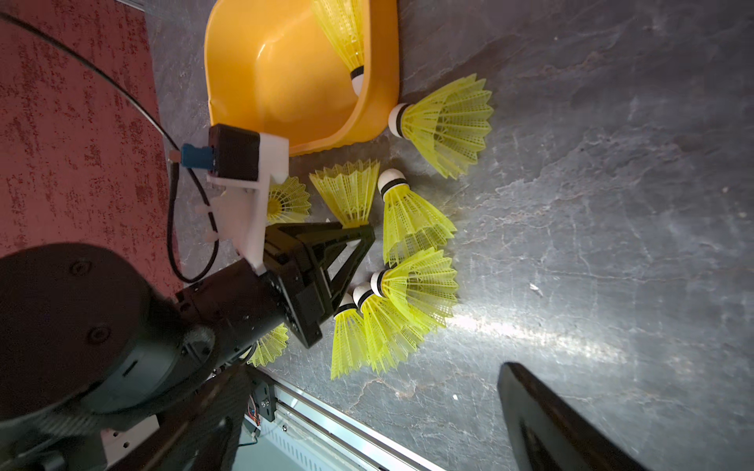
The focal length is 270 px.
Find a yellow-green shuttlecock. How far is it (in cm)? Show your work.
Pixel: (446, 126)
Edges: (433, 93), (466, 173)
Size in pixels = sqrt((466 - 433)**2 + (173 - 93)**2) = 87 px
True size ~ 6.3 cm
Distance from the camera = focal length * true size / size in pixels = 270 * 6.3 / 87 = 19.6 cm
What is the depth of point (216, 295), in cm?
17.6
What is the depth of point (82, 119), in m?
0.545
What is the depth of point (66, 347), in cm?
9.2
